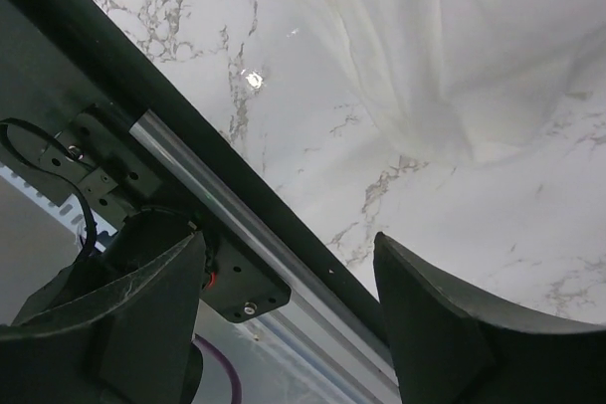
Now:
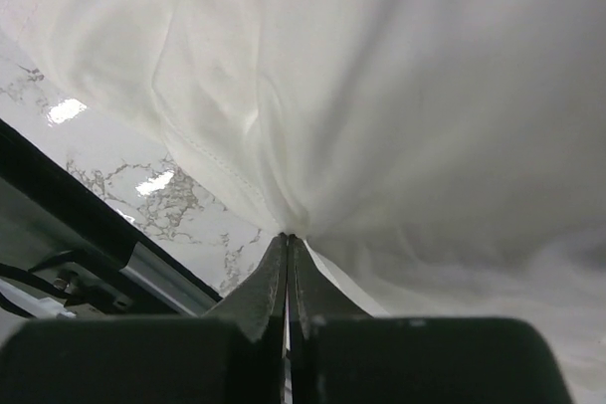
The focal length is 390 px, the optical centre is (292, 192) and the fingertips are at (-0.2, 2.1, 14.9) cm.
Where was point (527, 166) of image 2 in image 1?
out of view
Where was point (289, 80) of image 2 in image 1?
out of view
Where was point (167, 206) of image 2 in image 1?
[165, 0]
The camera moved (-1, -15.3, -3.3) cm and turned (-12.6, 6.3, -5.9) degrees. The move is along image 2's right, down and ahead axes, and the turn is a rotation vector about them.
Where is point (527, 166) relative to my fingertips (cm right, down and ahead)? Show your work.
Same point in image 1: out of view, so can't triangulate
Depth by eye ≈ 15.7 cm
Right of the camera = (x - centre x) · depth / focal length = (527 - 292) · 15.7 / 390 = 9.5 cm
Down from the camera = (y - centre y) · depth / focal length = (166 - 192) · 15.7 / 390 = -1.0 cm
From the fingertips = (right, down, depth) - fingertips = (9.5, -1.0, 15.7) - (-0.2, 2.1, 14.9) = (9.7, -3.1, 0.8) cm
Between the fingers? no
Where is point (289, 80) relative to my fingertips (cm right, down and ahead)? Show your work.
Same point in image 1: out of view, so can't triangulate
Depth by eye ≈ 13.9 cm
Right of the camera = (x - centre x) · depth / focal length = (289 - 292) · 13.9 / 390 = -0.1 cm
Down from the camera = (y - centre y) · depth / focal length = (80 - 192) · 13.9 / 390 = -4.0 cm
From the fingertips = (right, down, depth) - fingertips = (-0.1, -4.0, 13.9) - (-0.2, 2.1, 14.9) = (0.1, -6.1, -1.0) cm
Between the fingers? no
